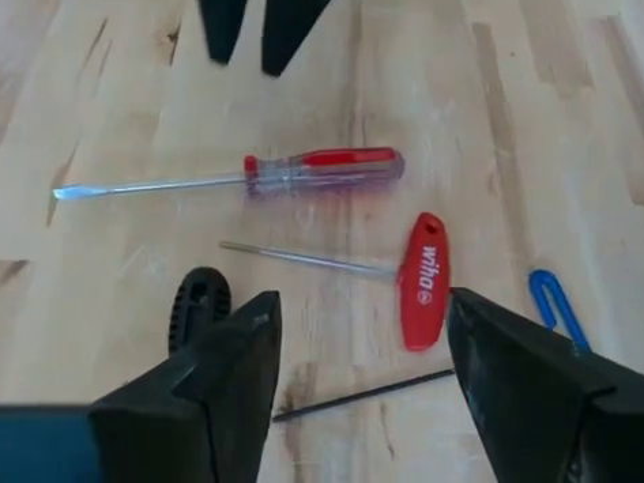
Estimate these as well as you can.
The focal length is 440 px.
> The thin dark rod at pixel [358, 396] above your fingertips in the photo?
No.
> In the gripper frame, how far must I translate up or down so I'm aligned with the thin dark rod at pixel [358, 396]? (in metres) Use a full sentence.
To line the gripper up with the thin dark rod at pixel [358, 396] in its own frame, it must move 0.095 m down.
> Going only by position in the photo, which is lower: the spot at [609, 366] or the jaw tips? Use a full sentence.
In the photo, the spot at [609, 366] appears lower than the jaw tips.
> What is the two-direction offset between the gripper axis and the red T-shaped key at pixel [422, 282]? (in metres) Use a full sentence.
Aligning the claw with the red T-shaped key at pixel [422, 282] in the tool frame takes 0.042 m to the right and 0.048 m down.
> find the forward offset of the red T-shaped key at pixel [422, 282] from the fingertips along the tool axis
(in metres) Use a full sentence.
Counting only the direction the gripper points, the red T-shaped key at pixel [422, 282] is ahead of the jaw tips by 0.110 m.
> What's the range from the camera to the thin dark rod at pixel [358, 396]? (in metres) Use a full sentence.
From the viewpoint of this photo, the thin dark rod at pixel [358, 396] is 0.217 m away.
